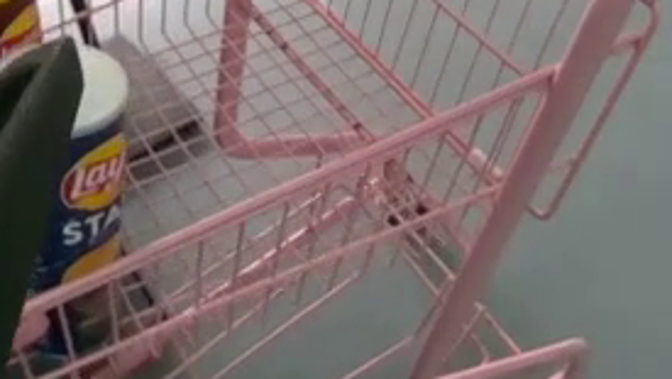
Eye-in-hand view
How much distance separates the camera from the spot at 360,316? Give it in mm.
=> about 1167 millimeters
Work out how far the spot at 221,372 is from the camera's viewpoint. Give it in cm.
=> about 109.2 centimeters
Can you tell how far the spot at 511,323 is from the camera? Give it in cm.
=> about 117.9 centimeters
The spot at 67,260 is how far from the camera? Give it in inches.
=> about 18.5 inches
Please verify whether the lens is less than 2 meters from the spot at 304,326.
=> yes
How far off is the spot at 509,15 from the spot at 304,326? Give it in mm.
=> about 835 millimeters
